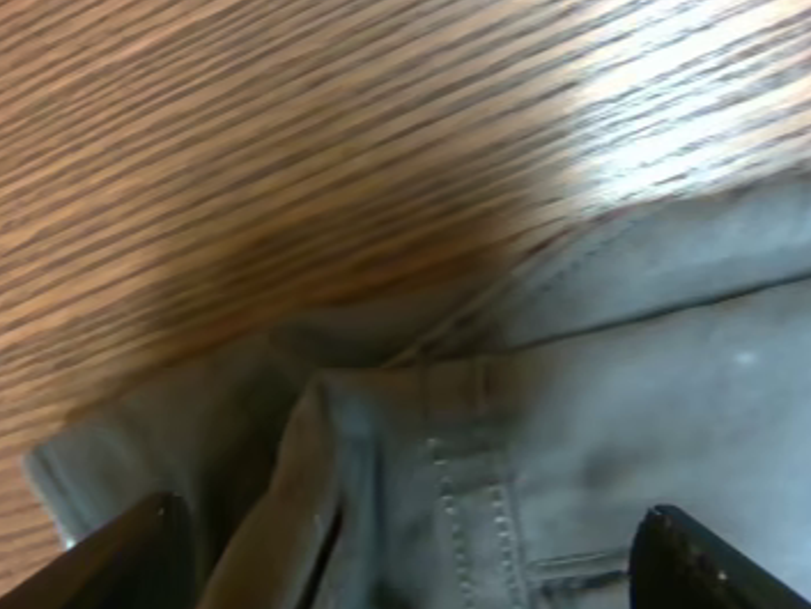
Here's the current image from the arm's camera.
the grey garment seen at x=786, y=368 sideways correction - Right by 67 millimetres.
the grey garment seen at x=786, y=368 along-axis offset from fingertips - 42 millimetres.
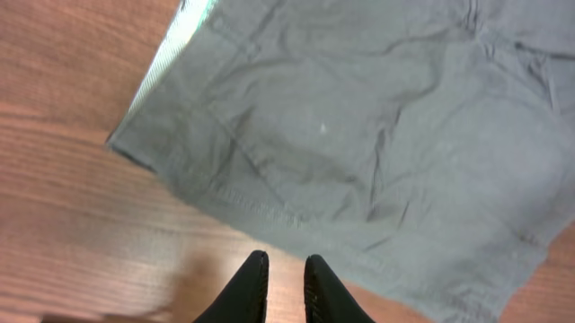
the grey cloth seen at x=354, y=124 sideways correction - Right by 66 millimetres.
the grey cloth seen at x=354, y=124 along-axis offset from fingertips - 211 millimetres.
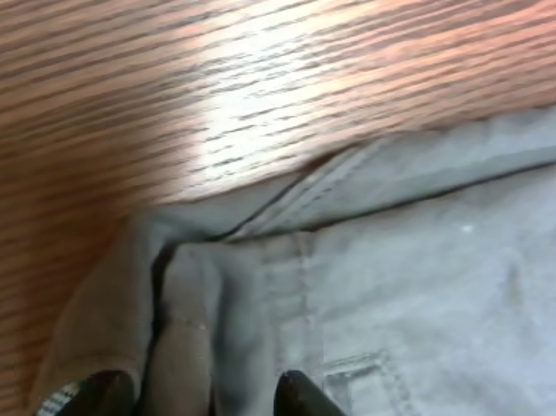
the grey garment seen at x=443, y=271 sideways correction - Right by 73 millimetres.
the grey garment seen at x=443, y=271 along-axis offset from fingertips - 54 millimetres.
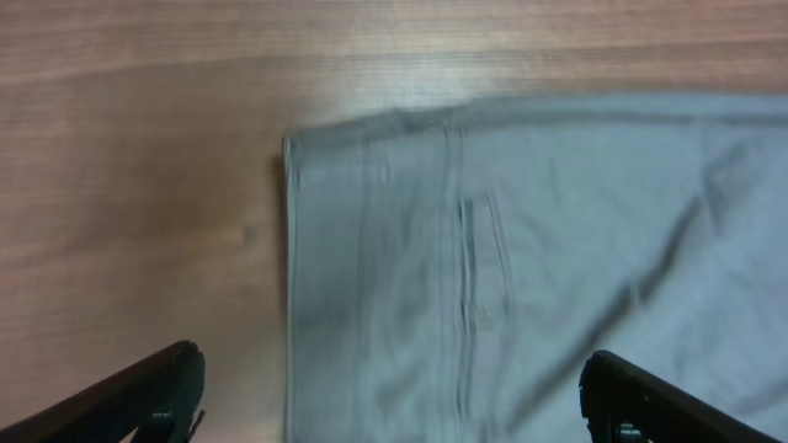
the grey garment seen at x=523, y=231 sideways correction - Right by 75 millimetres.
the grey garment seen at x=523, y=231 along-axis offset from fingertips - 136 millimetres.
